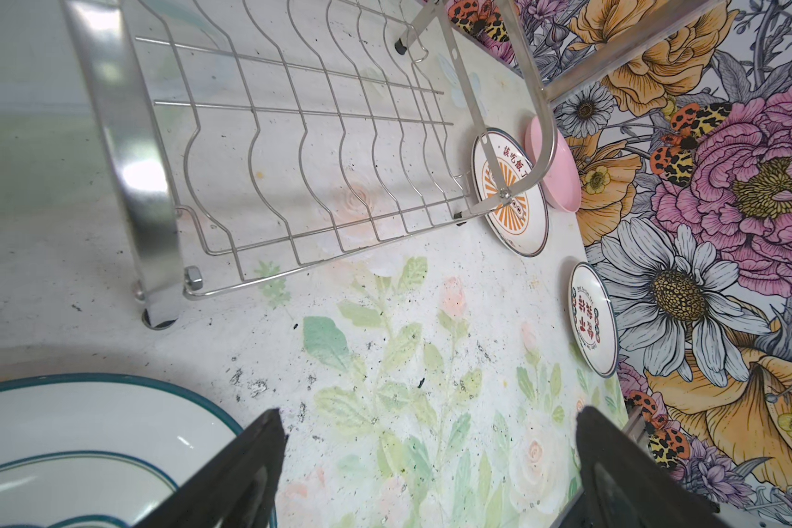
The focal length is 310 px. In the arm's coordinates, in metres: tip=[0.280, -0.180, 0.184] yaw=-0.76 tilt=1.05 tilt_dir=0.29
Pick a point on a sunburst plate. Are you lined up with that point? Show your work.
Sunburst plate: at (521, 227)
Where the gripper would land if lowered vertically: (262, 408)
Offset right in the picture ≈ 0.342 m
Offset up in the picture ≈ 0.234 m
Picture right, in the arm's axes = (cos(yaw), sin(yaw)) = (cos(-0.76), sin(-0.76)) = (0.725, -0.689)
Picture up, in the arm's axes = (-sin(yaw), cos(yaw)) = (0.689, 0.725)
Move = offset right × picture right + offset up × picture up = 0.342 × (0.725, -0.689) + 0.234 × (0.689, 0.725) = (0.409, -0.066) m
Goal = tip + move = (0.280, -0.180) + (0.409, -0.066) = (0.689, -0.246) m
Length of the move = √(0.409² + (-0.066)²) = 0.414 m
Lined up (within 0.02 m)? 0.414 ≥ 0.02, so no
